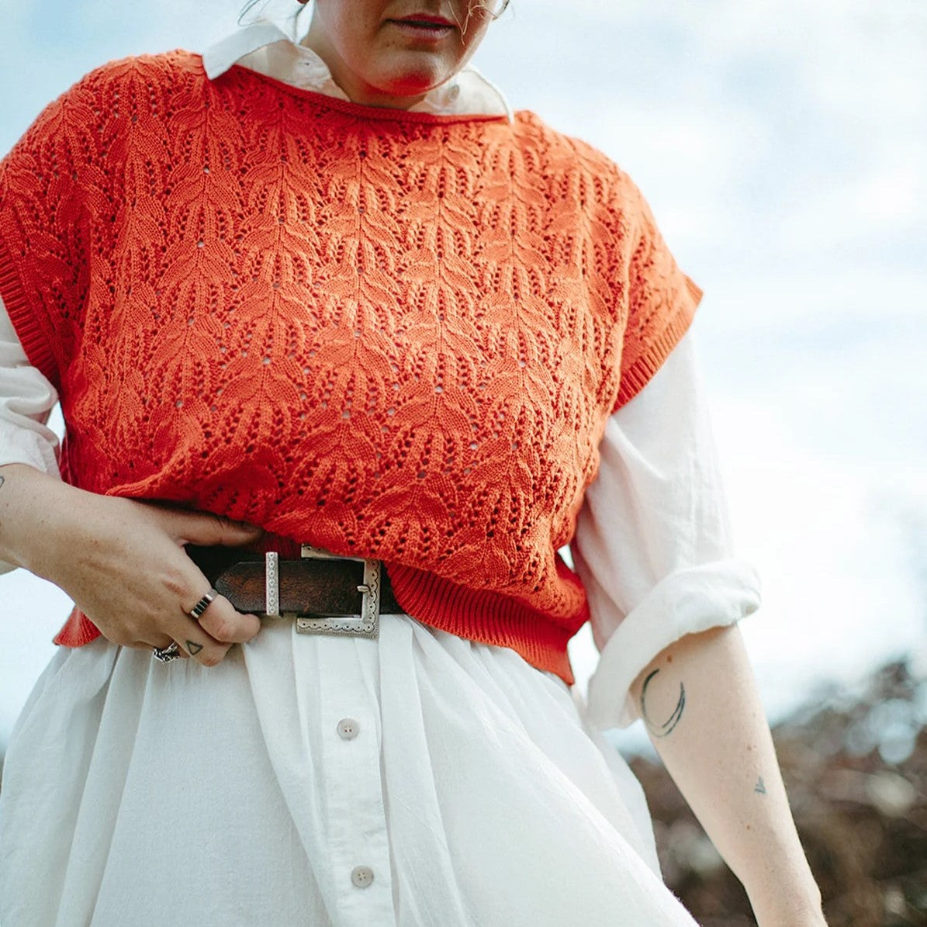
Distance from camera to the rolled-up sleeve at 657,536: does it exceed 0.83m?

Yes.

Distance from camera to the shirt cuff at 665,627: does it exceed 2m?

No.

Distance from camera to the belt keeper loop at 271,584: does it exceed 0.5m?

Yes.

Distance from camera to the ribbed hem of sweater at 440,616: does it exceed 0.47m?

Yes.

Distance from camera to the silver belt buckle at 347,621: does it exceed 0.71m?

Yes.

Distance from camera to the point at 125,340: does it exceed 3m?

No.

